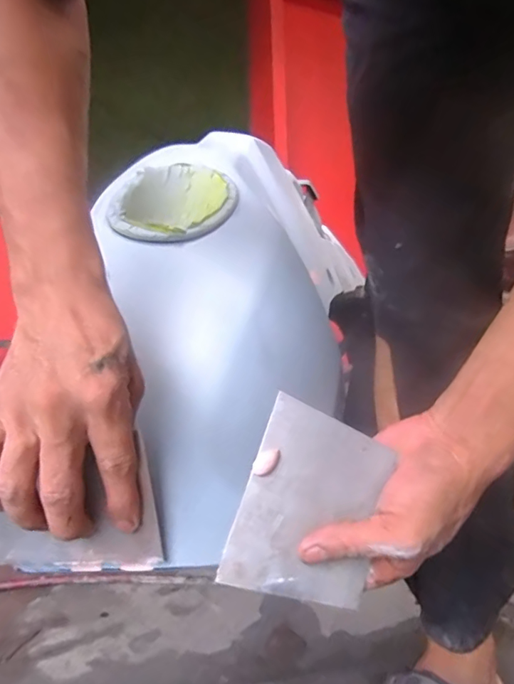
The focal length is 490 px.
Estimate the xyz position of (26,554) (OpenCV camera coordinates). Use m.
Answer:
(-0.147, 0.135, 0.309)

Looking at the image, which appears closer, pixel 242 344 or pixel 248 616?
pixel 242 344

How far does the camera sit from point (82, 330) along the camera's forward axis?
29.2cm

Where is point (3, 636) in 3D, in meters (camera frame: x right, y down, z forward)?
(-0.351, 0.409, 0.673)

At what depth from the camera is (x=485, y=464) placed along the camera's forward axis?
286mm

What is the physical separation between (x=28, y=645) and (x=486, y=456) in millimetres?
667

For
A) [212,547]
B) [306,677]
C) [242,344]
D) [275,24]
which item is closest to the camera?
[212,547]

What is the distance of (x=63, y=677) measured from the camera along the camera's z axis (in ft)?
1.951

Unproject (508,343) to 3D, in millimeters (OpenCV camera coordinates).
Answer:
(154, 1, 297)

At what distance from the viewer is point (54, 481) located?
10.44 inches

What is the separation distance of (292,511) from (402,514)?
69 mm

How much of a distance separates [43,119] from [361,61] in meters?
0.272

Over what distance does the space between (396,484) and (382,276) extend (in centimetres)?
16.6

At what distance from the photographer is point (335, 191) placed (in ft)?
8.972

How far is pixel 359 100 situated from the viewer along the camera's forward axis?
420mm

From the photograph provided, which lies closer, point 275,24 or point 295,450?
point 295,450

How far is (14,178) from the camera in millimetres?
307

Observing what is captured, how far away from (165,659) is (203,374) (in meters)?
0.469

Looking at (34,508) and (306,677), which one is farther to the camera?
(306,677)

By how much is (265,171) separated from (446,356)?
0.433m

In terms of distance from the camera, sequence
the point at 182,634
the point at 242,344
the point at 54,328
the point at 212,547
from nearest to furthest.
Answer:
the point at 54,328
the point at 212,547
the point at 242,344
the point at 182,634

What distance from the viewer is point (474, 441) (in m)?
0.292

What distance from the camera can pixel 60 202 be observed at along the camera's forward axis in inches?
12.29
